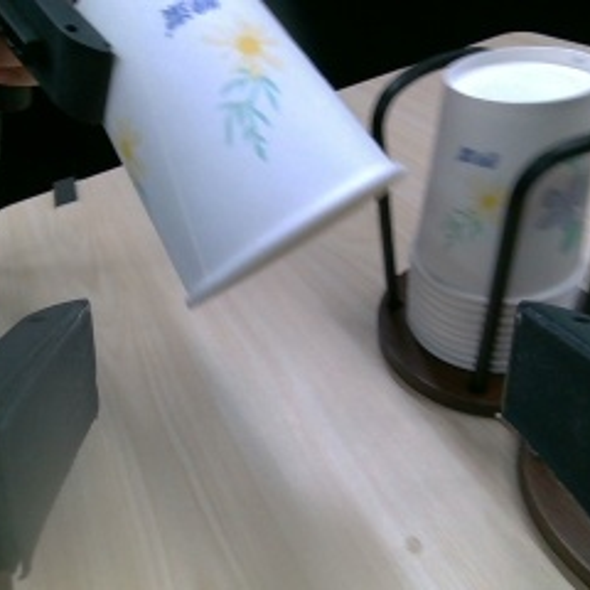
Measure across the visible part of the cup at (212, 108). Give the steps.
Actual span ~ 5.4 cm
Edge pixels: (124, 161), (303, 54)
Span in the image = sqrt((303 - 124)**2 + (161 - 54)**2) = 209 px
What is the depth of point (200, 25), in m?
0.13
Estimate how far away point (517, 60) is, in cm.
20.0
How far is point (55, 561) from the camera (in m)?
0.22
